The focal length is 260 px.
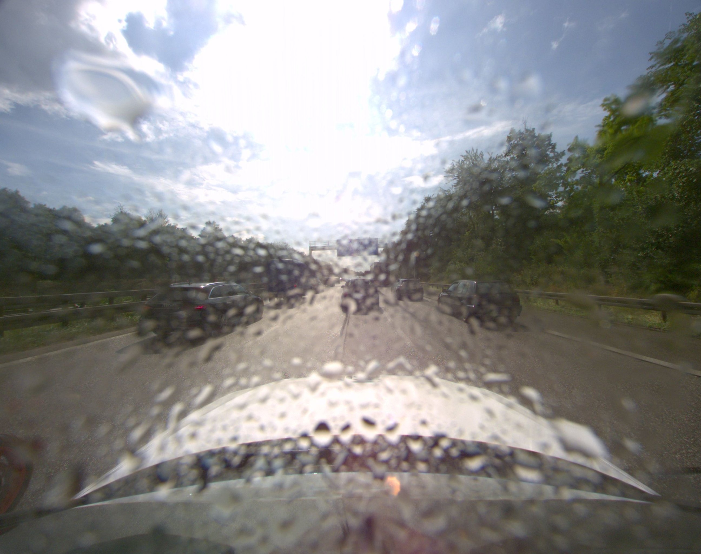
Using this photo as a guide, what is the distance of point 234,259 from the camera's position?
259ft

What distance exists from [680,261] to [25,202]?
75.2 meters

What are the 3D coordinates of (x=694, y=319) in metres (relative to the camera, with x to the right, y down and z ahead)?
(11.10, 1.42, 8.58)

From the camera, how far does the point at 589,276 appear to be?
1410 cm

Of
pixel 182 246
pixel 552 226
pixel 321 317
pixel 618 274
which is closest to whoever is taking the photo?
pixel 321 317

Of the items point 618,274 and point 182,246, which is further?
point 182,246

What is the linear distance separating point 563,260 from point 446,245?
39.7 metres

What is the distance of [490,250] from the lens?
31337mm

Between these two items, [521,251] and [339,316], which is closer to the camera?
[339,316]

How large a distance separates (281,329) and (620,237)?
16.6 metres

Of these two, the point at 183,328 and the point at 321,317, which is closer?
the point at 183,328

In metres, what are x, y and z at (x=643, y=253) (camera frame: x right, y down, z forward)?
(12.92, -0.96, 11.77)

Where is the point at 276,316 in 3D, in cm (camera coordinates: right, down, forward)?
(-314, 161, 1042)

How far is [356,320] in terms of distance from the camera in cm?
924

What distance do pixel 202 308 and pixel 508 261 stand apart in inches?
1003

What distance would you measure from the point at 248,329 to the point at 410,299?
11490 millimetres

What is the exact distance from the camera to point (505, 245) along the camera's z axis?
25.0 metres

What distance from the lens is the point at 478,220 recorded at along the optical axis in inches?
1643

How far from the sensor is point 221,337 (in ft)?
22.6

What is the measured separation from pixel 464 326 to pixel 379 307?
451 cm

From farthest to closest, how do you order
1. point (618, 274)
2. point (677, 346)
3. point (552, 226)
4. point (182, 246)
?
point (182, 246), point (552, 226), point (618, 274), point (677, 346)

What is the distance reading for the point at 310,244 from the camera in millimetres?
51157

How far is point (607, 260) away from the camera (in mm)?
13444
